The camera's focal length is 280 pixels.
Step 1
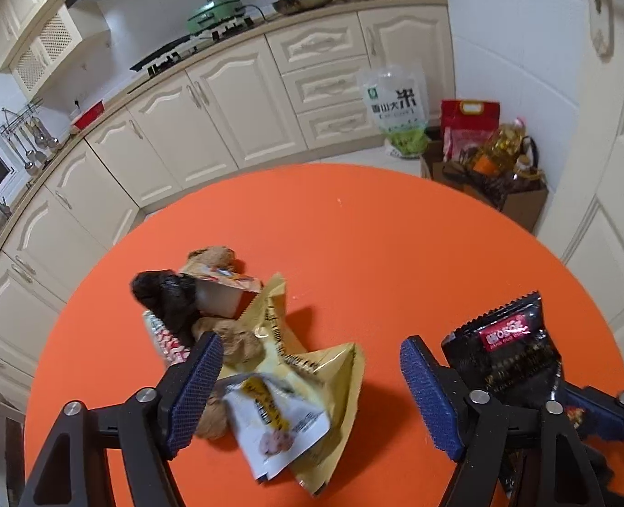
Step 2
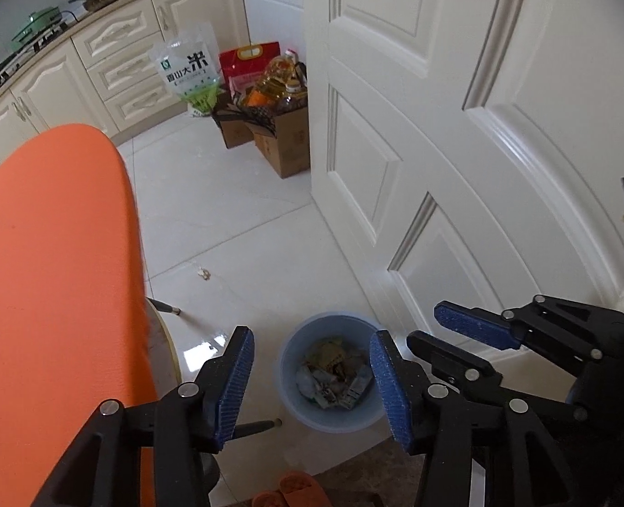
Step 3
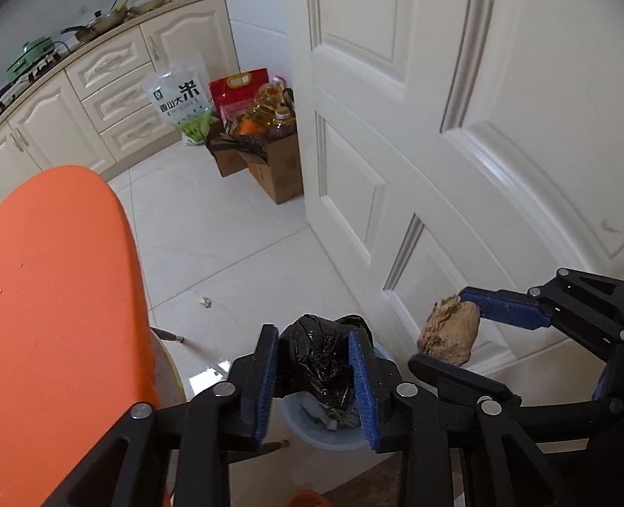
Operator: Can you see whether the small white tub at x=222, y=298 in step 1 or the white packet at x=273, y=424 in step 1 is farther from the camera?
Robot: The small white tub is further.
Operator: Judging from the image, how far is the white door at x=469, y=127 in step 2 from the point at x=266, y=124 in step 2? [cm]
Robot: My estimate is 80.1 cm.
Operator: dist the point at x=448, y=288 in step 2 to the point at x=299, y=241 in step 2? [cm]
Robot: Roughly 63.0 cm in a straight line.
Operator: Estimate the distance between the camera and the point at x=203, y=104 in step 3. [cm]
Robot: The depth is 127.3 cm.
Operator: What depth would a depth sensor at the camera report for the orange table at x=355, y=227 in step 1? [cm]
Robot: Roughly 22.1 cm.
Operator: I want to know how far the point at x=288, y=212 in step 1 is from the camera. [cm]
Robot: Its depth is about 25.3 cm.
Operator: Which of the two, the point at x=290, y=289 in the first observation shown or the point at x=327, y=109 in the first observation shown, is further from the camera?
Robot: The point at x=327, y=109 in the first observation shown is more distant.
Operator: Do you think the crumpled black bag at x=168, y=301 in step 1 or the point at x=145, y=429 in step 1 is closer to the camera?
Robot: That would be the point at x=145, y=429 in step 1.
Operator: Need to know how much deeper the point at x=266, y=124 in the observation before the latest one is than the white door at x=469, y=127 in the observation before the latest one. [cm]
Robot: 66.6 cm more distance.
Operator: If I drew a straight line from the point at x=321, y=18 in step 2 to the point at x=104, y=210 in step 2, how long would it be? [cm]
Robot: Estimated: 49.8 cm.
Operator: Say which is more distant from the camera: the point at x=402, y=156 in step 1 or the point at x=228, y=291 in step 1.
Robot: That's the point at x=402, y=156 in step 1.
